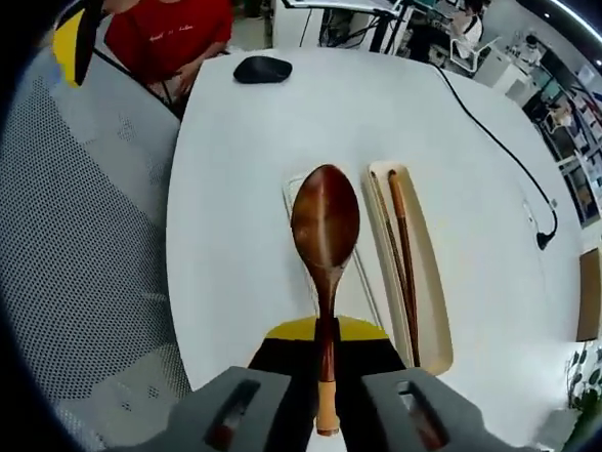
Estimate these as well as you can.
Distance to the spot at (x=461, y=230) exceeds distance to the spot at (x=407, y=306) by how much (cm)? Round it. 4 centimetres
the depth at the spot at (x=286, y=212) (cm)? Round it. 22 centimetres
How far from the camera would you say the spot at (x=361, y=182) is (cm)? Round it. 24 centimetres
